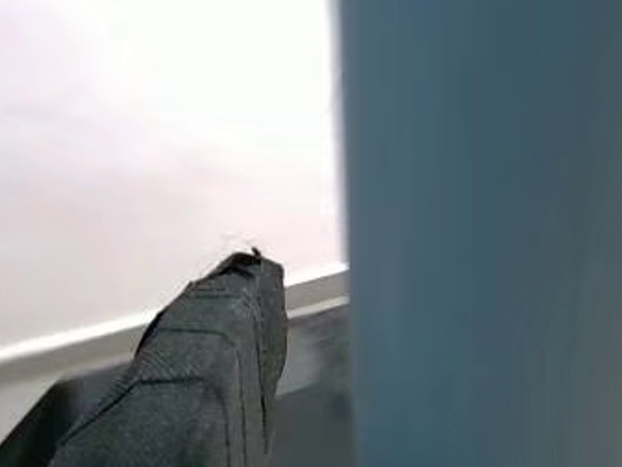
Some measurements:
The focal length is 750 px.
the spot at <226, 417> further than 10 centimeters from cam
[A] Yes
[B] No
[B]
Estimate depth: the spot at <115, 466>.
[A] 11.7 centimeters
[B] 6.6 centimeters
[B]
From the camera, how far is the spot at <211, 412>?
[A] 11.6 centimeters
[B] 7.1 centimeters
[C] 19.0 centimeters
[B]
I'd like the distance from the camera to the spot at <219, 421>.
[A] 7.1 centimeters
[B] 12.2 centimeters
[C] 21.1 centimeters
[A]
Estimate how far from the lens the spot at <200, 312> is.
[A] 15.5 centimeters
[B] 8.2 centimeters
[B]
